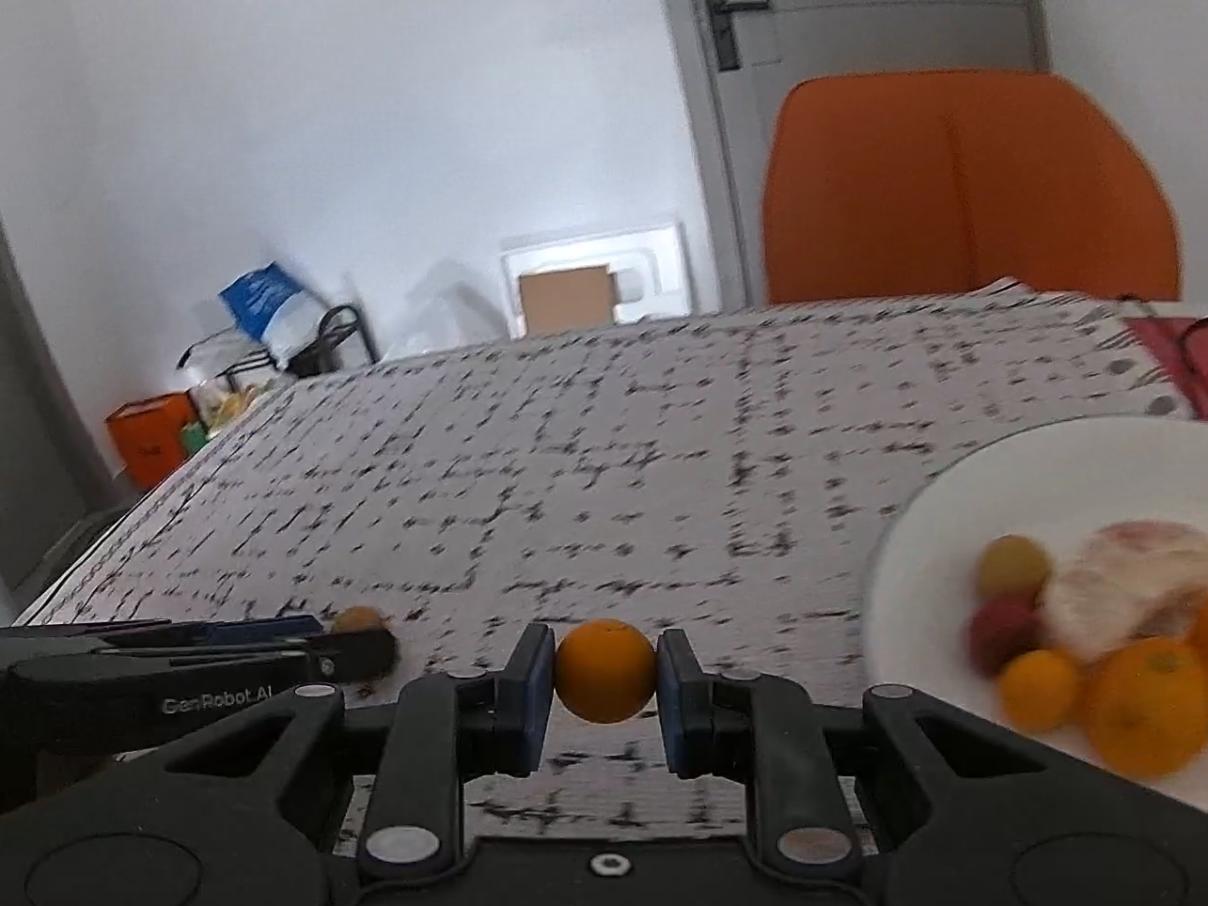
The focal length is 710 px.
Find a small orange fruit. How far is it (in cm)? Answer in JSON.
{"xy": [605, 670], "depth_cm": 12.7}
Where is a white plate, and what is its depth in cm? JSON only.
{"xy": [1089, 466], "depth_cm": 21.6}
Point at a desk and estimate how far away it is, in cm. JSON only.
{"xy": [638, 456], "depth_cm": 34.3}
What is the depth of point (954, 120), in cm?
62.1
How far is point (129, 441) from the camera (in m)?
2.181
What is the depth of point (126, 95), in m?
1.590
